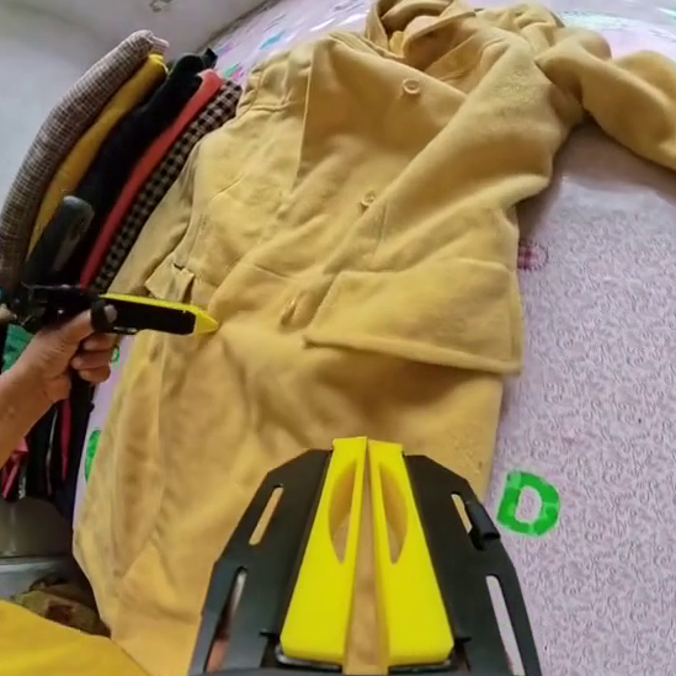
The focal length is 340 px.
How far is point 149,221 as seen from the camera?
2.162 ft

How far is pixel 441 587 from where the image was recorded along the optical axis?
0.184ft

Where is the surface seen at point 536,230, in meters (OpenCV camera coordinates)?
(0.146, -0.089, 0.237)

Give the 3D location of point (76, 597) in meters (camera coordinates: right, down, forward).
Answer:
(-1.651, 1.403, 1.312)

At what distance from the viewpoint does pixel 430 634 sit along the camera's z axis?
0.046 metres

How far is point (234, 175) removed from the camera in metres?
0.478

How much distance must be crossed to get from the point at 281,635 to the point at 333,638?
0.033ft

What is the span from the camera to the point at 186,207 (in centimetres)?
56.6

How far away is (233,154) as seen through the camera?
0.498m

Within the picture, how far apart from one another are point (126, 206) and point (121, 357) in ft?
1.095

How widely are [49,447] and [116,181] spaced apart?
58.9cm

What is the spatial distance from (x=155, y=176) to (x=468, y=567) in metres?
0.828

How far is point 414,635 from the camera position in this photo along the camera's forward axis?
46 mm

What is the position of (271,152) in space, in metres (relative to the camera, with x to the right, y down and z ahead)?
(-0.095, -0.274, 0.477)

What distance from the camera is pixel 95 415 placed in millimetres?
583

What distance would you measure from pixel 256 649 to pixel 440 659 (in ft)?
0.115

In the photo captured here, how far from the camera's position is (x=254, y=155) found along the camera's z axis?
1.602 feet
